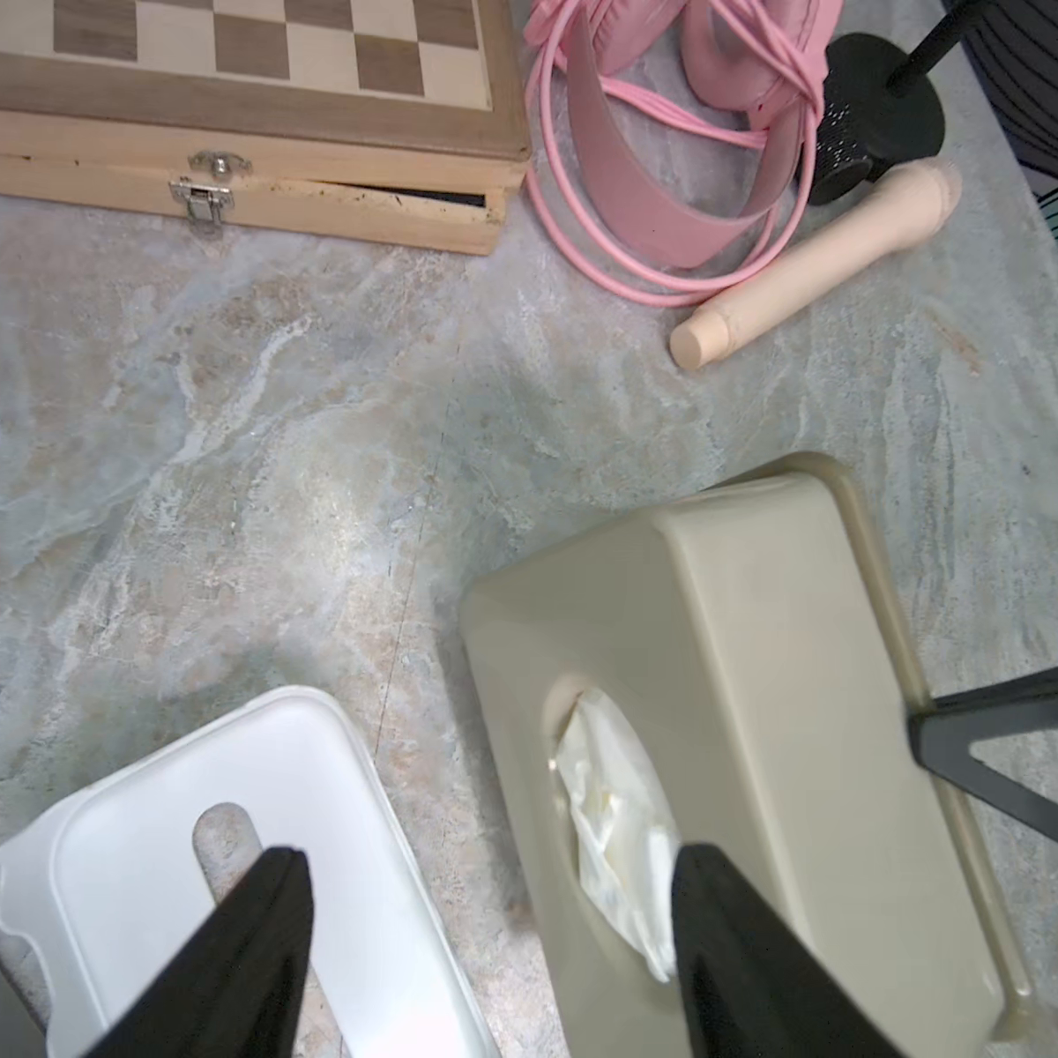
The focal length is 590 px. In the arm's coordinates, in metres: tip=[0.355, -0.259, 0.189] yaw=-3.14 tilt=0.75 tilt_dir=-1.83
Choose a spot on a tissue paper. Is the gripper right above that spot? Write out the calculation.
Tissue paper: pixel (616, 799)
Where the gripper would land: (394, 767)
Error right in the image ≈ 0.061 m
Error up in the image ≈ -0.002 m
Image right, in the arm's axes = (cos(yaw), sin(yaw)) = (cos(-3.14), sin(-3.14)) = (-1.000, -0.002)
Image up, in the arm's axes = (-sin(yaw), cos(yaw)) = (0.002, -1.000)
Move = error right * image right + error up * image up = 0.061 * (-1.000, -0.002) + (-0.002) * (0.002, -1.000) = (-0.061, 0.002) m
New position = tip + move = (0.355, -0.259) + (-0.061, 0.002) = (0.294, -0.257) m
Distance to move = sqrt((-0.061)^2 + 0.002^2) = 0.061 m
Lined up (within 0.02 m)? 0.061 >= 0.02, so no
